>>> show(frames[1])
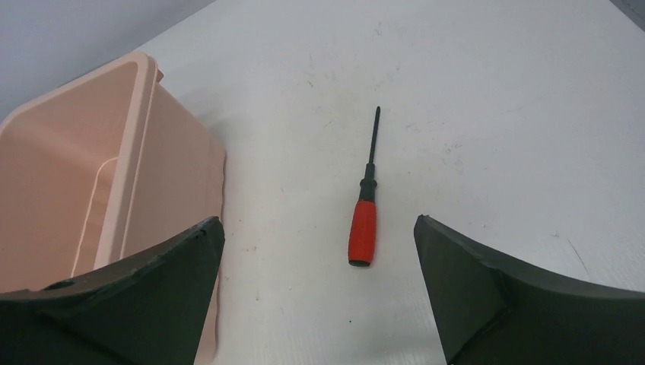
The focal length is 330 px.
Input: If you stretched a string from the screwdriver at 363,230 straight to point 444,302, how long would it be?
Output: 167 mm
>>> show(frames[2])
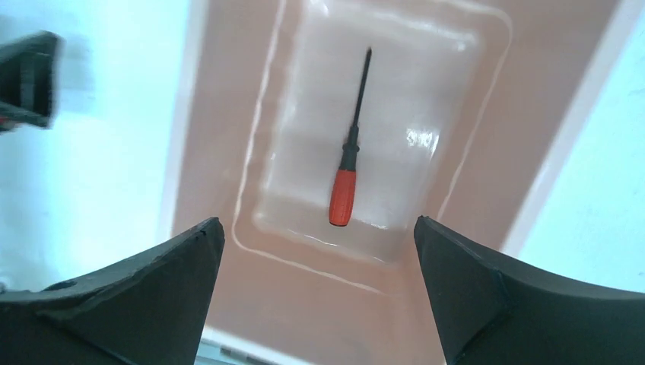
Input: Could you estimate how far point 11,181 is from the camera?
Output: 392 mm
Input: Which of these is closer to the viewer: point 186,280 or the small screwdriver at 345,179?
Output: point 186,280
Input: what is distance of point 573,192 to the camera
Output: 304 mm
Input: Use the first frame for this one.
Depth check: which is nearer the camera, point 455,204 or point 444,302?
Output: point 444,302
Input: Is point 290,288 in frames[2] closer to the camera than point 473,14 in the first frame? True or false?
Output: true
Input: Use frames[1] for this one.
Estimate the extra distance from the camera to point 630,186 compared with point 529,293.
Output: 167 mm
